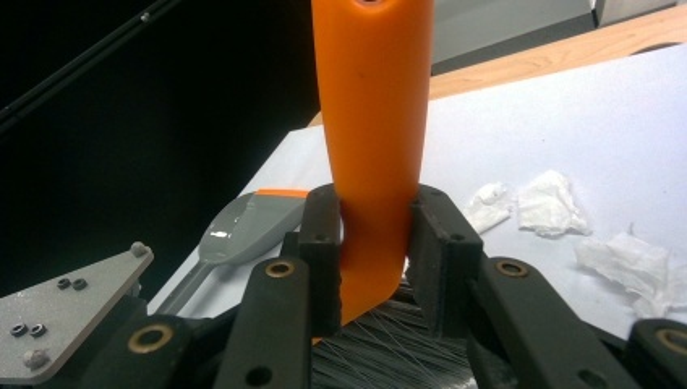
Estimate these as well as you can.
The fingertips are 15.0 centimeters off the work surface.
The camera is 21.6 centimeters above the work surface.
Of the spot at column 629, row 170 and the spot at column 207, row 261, the spot at column 629, row 170 is lower.
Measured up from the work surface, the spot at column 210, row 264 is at 1.7 centimeters.
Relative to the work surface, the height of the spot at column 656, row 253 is 1.9 centimeters.
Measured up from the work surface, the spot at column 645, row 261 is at 1.9 centimeters.
